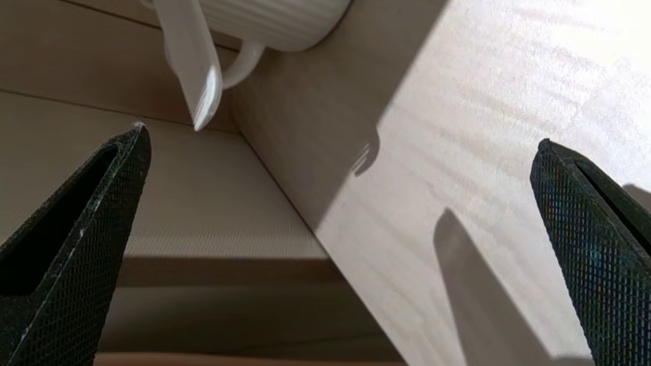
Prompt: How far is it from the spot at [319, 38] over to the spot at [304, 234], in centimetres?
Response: 10.7

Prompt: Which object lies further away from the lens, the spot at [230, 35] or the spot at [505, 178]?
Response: spot at [230, 35]

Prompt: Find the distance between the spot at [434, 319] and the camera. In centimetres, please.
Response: 21.3

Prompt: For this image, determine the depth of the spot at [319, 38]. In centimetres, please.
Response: 27.5

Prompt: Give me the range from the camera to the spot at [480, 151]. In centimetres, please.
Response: 20.3

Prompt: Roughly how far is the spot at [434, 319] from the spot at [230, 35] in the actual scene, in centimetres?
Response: 17.8

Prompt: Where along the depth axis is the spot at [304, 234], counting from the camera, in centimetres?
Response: 26.9

